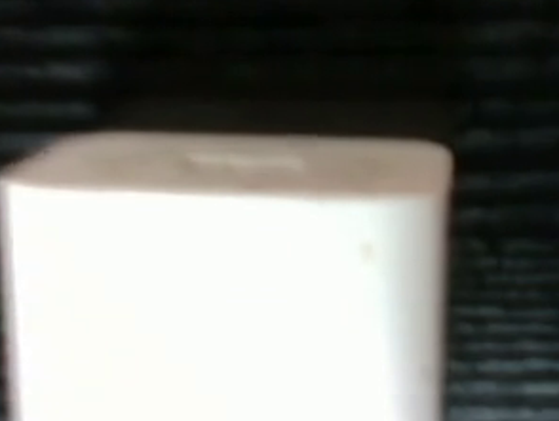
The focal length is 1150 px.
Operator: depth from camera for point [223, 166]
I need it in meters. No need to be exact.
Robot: The camera is 0.12 meters from point [223, 166].
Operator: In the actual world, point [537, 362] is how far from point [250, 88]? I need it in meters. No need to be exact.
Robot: Best guess: 0.05 meters.
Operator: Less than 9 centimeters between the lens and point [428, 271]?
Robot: no
